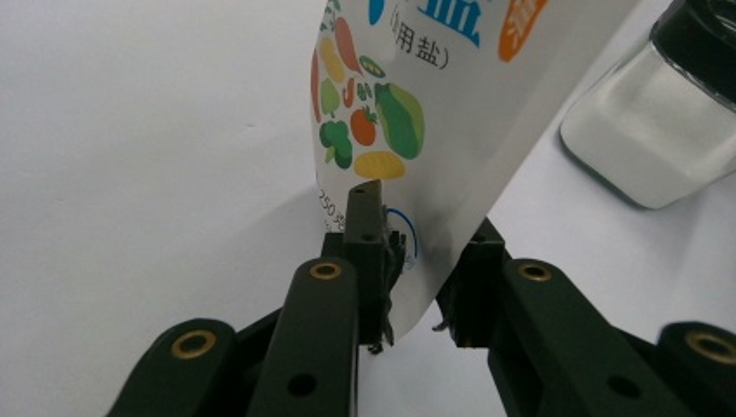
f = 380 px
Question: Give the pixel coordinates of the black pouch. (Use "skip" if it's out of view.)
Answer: skip

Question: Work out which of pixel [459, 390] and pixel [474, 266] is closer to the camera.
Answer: Pixel [474, 266].

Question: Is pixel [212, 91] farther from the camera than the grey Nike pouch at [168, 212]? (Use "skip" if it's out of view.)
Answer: skip

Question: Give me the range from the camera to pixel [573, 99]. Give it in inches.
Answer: 9.5 in.

